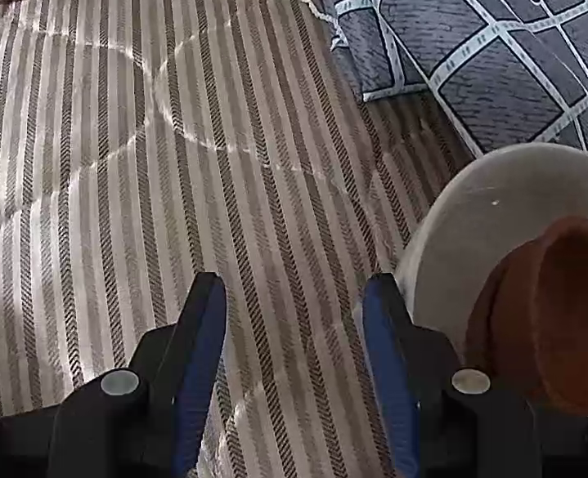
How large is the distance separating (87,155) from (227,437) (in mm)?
118

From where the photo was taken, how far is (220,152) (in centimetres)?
19.4

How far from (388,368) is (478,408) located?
23mm

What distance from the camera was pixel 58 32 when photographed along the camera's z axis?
20.5 centimetres

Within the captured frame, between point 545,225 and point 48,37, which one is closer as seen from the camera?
point 545,225

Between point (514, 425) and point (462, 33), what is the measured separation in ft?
0.470

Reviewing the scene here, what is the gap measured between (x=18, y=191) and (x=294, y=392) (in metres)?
0.127

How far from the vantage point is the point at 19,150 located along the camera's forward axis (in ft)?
0.594

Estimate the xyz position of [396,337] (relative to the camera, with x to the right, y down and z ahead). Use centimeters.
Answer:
(2.0, 2.0, 9.6)

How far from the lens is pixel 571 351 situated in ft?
0.460

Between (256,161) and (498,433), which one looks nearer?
(498,433)

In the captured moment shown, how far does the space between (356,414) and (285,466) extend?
3.0 cm

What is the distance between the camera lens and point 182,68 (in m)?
0.207

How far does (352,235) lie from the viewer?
0.620 feet

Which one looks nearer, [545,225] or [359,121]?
[545,225]

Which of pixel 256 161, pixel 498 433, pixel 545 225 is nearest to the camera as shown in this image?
pixel 498 433

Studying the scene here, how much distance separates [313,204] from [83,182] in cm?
8.9

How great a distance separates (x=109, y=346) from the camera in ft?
0.526

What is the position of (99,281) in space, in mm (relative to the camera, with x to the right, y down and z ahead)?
(-68, 17, 168)

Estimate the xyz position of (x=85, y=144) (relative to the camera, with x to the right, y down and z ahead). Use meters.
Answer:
(-0.084, -0.036, 0.186)

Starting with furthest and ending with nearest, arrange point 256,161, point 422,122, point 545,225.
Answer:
1. point 422,122
2. point 256,161
3. point 545,225

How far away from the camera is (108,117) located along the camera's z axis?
0.632ft

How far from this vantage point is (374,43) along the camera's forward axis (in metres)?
0.199
